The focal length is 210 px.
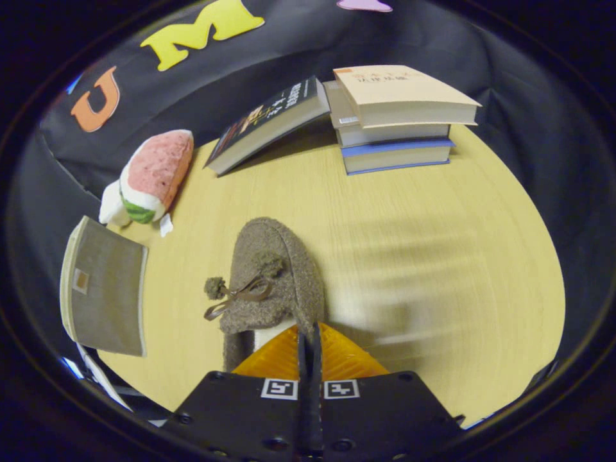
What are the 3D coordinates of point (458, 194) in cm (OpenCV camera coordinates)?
(20.0, -5.7, 21.9)

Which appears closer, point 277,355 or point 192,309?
point 277,355

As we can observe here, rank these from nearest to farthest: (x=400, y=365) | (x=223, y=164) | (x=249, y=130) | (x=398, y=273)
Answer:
1. (x=400, y=365)
2. (x=398, y=273)
3. (x=249, y=130)
4. (x=223, y=164)

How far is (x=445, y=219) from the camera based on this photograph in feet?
0.677

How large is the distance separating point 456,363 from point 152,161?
62.8 centimetres

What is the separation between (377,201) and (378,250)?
7.7 centimetres

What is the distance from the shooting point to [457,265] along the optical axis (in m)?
0.172

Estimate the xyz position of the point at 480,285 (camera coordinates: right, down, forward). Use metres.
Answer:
(0.178, 0.064, 0.150)

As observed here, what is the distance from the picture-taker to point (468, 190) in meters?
0.217

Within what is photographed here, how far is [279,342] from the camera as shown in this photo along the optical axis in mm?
110

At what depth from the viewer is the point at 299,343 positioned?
10.8 centimetres

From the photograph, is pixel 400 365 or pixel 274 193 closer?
pixel 400 365

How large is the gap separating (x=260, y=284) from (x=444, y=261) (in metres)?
0.183

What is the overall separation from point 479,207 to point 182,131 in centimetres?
69.0

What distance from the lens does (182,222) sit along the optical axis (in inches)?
13.98

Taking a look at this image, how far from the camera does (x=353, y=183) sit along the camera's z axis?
10.93 inches

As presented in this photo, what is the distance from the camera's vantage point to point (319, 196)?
283 millimetres

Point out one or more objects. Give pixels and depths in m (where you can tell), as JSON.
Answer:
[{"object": "dark book", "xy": [267, 125], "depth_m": 0.277}, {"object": "plush toy", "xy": [148, 176], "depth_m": 0.319}, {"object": "grey storage box", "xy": [108, 296]}, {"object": "brown fuzzy shoe", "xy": [276, 282]}]
